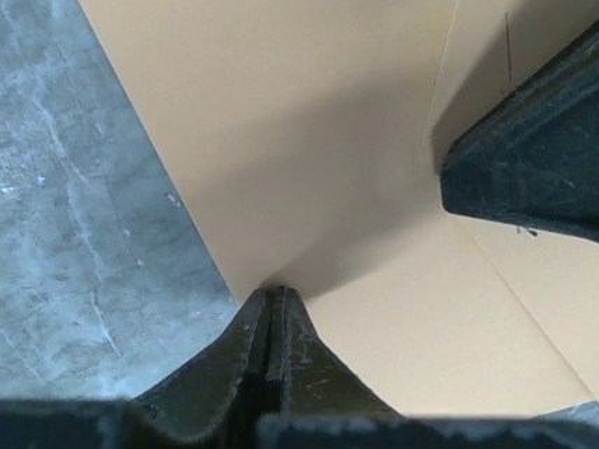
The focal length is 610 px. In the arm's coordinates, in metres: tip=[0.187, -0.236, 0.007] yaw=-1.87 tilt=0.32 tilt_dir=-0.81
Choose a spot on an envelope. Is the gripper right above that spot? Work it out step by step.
Envelope: pixel (325, 20)
Spot straight below the gripper: (275, 293)
Error right in the picture ≈ 0.011 m
Error up in the picture ≈ 0.067 m
Picture right, in the arm's axes = (cos(yaw), sin(yaw)) = (cos(-1.87), sin(-1.87)) = (-0.295, -0.956)
Picture up, in the arm's axes = (-sin(yaw), cos(yaw)) = (0.956, -0.295)
Move = error right × picture right + error up × picture up = 0.011 × (-0.295, -0.956) + 0.067 × (0.956, -0.295) = (0.061, -0.030) m
Goal = tip + move = (0.187, -0.236) + (0.061, -0.030) = (0.248, -0.266) m
Length of the move = √(0.061² + (-0.030)²) = 0.068 m
Lined up (within 0.02 m)? 0.068 ≥ 0.02, so no
